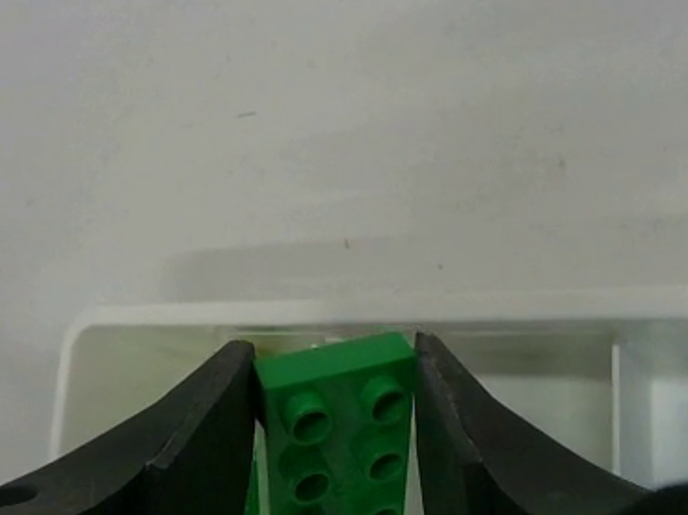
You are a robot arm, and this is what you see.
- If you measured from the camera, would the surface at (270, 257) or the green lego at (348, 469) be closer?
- The green lego at (348, 469)
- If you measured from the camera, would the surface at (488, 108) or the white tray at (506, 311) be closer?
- The white tray at (506, 311)
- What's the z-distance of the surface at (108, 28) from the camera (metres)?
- Around 0.382 metres
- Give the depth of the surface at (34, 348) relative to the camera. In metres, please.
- Around 0.360 metres
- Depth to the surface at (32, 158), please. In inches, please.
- Around 15.6 inches
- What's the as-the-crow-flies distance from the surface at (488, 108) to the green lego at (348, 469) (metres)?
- Around 0.142 metres
